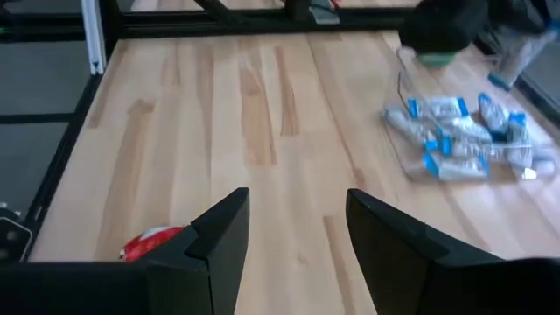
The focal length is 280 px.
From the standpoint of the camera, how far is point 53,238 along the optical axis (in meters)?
0.306

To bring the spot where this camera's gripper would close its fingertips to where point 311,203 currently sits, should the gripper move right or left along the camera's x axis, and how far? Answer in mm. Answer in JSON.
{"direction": "right", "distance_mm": 29}

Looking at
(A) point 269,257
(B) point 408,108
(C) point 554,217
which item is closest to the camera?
(A) point 269,257

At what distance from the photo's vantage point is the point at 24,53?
20.16 inches

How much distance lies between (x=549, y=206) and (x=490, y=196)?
0.072 metres

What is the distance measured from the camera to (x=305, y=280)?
292mm

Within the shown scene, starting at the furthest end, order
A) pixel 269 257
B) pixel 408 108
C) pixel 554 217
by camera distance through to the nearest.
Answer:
pixel 408 108
pixel 554 217
pixel 269 257

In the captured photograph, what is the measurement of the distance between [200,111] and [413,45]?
302 millimetres

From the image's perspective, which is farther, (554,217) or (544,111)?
(544,111)

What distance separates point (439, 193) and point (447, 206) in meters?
0.018

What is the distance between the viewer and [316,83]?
1.602ft

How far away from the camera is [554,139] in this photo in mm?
427

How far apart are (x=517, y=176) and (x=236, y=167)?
380mm

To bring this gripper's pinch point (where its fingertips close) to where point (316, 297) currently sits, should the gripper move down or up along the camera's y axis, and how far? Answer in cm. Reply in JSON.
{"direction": "down", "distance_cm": 12.2}

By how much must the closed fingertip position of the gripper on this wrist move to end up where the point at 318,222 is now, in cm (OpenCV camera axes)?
(3.6, 5.9, 22.2)

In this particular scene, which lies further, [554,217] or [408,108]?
[408,108]

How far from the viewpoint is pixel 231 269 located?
0.077 metres

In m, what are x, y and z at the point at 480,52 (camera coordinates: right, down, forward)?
(0.409, -0.211, 0.570)

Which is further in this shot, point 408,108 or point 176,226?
point 408,108

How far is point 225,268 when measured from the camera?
0.232 feet

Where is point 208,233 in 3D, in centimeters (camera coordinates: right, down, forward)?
(-1.7, 1.9, 6.9)

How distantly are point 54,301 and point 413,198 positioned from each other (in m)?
0.380

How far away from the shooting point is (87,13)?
0.473 m

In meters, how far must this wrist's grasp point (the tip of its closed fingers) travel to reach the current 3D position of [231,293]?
0.043

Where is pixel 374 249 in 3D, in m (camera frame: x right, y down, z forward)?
(0.029, 0.028, 0.085)

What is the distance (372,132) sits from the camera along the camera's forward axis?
0.423 meters

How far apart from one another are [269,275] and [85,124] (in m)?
0.341
